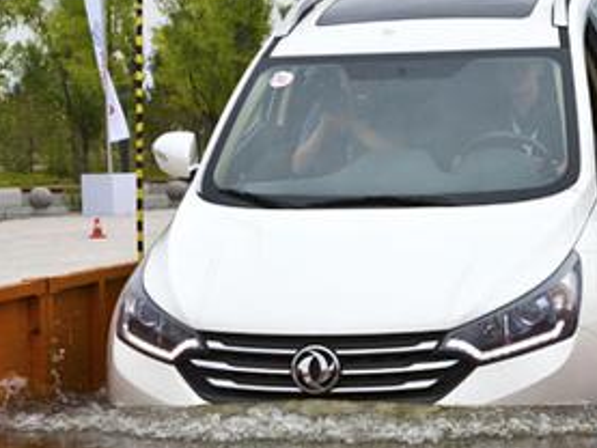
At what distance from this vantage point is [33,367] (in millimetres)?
9341

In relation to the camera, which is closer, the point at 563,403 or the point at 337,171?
the point at 563,403

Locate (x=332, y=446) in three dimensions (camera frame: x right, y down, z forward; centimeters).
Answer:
(15, 96, 765)

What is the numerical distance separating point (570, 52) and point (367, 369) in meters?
2.77

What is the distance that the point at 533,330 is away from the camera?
785 centimetres

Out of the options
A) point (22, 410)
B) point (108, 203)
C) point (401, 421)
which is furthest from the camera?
point (108, 203)

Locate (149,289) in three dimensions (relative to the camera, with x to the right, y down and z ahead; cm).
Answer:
(-71, 31, 850)

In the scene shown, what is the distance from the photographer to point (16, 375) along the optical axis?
9.13m

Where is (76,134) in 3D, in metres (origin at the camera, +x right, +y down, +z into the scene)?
(-9.50, -3.83, 76.29)

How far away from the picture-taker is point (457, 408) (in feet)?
25.2

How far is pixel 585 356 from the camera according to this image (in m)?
7.91

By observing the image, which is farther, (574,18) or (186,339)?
(574,18)

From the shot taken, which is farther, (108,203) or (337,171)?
(108,203)

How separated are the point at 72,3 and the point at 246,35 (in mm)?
8350

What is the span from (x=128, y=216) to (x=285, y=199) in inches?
1357

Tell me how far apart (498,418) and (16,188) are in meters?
66.1

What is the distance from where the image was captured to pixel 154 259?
8836 mm

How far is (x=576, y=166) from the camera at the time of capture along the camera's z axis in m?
9.00

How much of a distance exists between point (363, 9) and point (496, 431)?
3.48 metres

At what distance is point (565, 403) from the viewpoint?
7.86m

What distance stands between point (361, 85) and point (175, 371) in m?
2.44

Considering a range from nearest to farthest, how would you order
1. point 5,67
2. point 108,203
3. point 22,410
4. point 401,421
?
point 401,421 → point 22,410 → point 108,203 → point 5,67

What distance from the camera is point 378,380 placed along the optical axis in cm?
773
